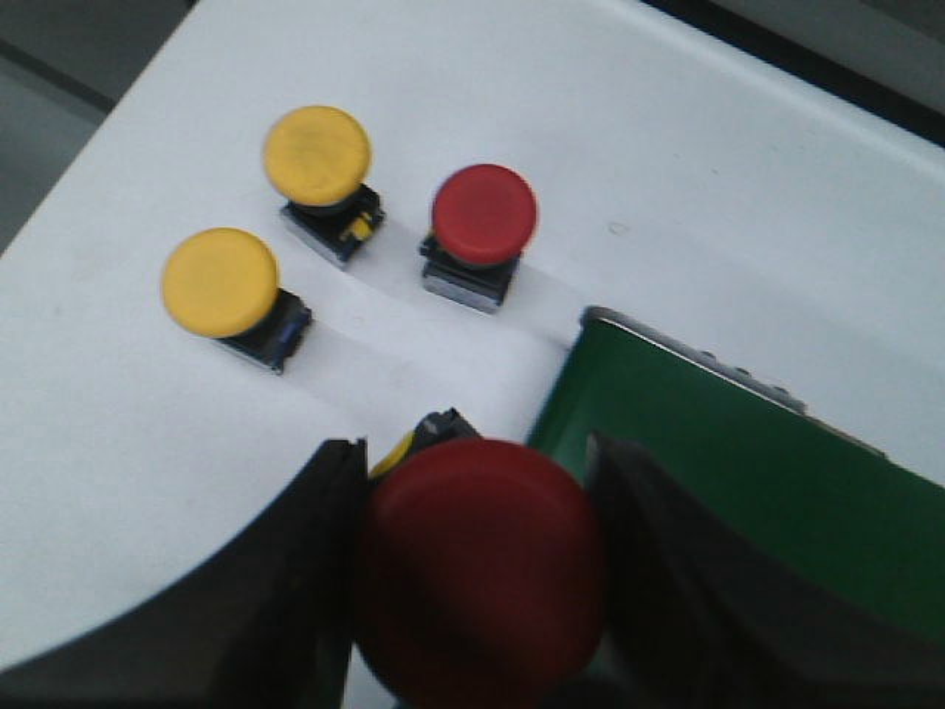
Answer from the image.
**Question:** The yellow button located at 222,273: how wide?
**Answer:** 3.7 cm

